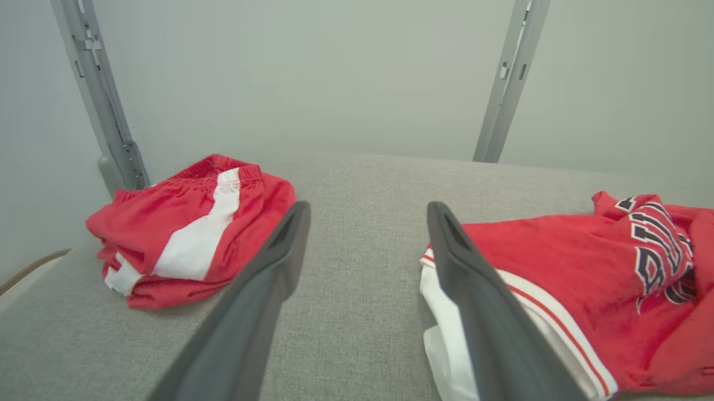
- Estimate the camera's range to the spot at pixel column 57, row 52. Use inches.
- 21.0 in
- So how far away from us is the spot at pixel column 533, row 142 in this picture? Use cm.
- 78.1 cm
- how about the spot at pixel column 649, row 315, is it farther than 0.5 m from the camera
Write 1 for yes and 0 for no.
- 0
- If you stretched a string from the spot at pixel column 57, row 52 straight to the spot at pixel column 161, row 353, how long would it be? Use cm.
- 68.7 cm
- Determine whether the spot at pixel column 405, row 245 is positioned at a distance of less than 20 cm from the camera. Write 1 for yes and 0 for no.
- 0
